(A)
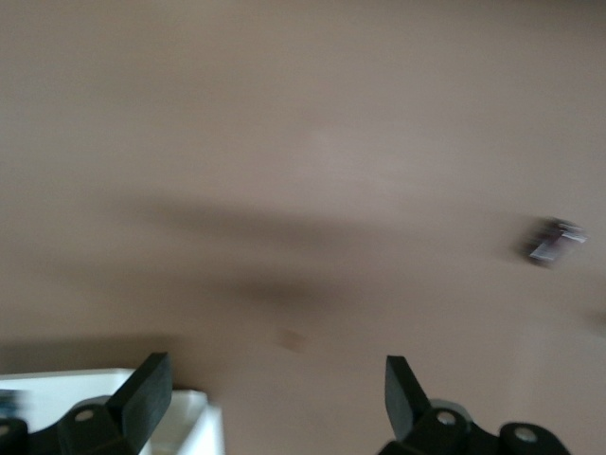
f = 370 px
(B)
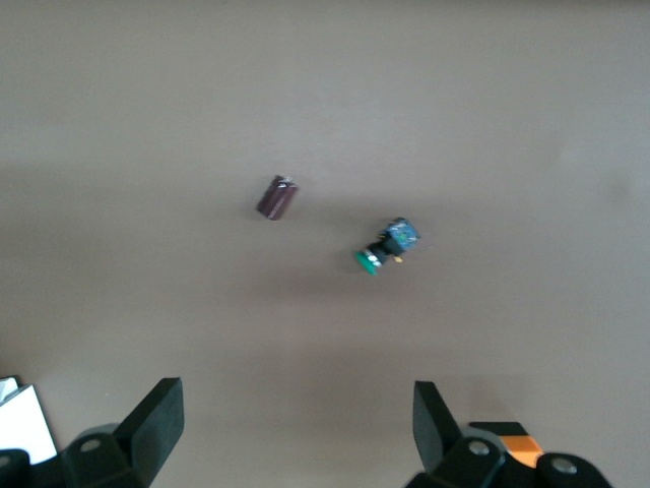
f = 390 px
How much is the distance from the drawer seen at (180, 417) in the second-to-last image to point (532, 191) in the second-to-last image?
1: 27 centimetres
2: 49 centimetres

2: 49 centimetres

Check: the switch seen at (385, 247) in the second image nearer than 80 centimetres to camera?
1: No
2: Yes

2: Yes

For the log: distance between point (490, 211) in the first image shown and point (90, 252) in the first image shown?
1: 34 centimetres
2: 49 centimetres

2: 49 centimetres

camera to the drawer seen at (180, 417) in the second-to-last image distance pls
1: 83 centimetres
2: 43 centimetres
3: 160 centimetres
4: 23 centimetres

2: 43 centimetres

